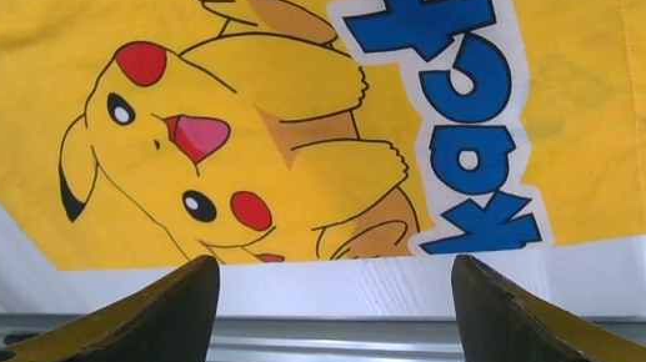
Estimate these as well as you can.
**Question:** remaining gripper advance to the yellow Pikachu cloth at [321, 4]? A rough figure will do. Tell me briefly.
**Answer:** About 144 mm along the axis.

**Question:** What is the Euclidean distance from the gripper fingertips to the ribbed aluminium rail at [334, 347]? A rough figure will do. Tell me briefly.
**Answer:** 294 mm away.

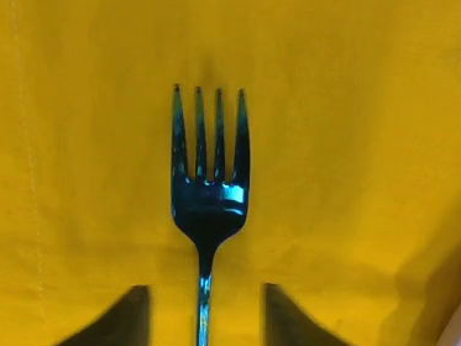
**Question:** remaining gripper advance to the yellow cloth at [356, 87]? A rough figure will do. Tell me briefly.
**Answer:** About 36 mm along the axis.

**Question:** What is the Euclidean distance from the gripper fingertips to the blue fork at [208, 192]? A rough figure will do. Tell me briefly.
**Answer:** 32 mm away.

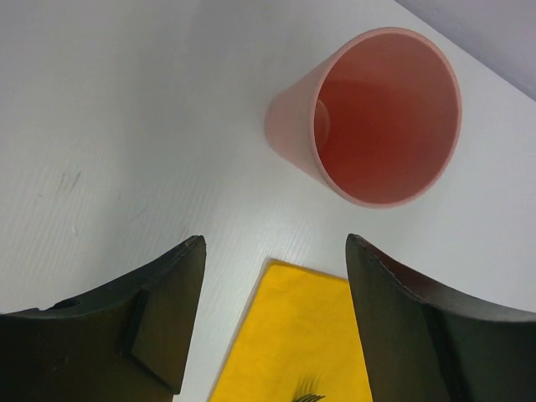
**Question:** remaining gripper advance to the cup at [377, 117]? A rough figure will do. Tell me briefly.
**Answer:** About 104 mm along the axis.

